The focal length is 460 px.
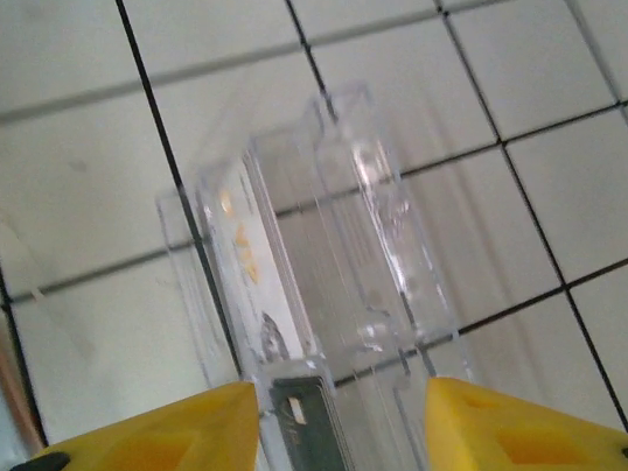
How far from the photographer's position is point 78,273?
24.6 centimetres

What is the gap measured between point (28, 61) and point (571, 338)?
1.173 ft

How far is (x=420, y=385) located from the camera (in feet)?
0.839

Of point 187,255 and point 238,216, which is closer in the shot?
point 238,216

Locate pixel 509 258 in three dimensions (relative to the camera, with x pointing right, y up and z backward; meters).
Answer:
(0.120, -0.014, -0.278)

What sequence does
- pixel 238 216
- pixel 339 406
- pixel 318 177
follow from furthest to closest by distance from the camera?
1. pixel 318 177
2. pixel 339 406
3. pixel 238 216

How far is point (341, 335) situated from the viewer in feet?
0.840

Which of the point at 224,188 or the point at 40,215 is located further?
the point at 40,215

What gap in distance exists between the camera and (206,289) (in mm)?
252

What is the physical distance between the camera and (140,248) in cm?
25.2

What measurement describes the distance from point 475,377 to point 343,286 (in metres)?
0.092

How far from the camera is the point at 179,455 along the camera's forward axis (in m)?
0.069

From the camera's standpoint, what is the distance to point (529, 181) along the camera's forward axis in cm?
29.0

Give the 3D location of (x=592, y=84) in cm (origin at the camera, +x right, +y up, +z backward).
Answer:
(19.4, 10.5, -31.2)

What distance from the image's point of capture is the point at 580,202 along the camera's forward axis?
0.292 metres

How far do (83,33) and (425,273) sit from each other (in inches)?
9.69

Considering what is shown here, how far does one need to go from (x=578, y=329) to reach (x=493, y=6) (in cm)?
22.3

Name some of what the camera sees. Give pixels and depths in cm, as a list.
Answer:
- tray (388, 241): 27.0 cm
- whitish card (253, 265): 20.1 cm
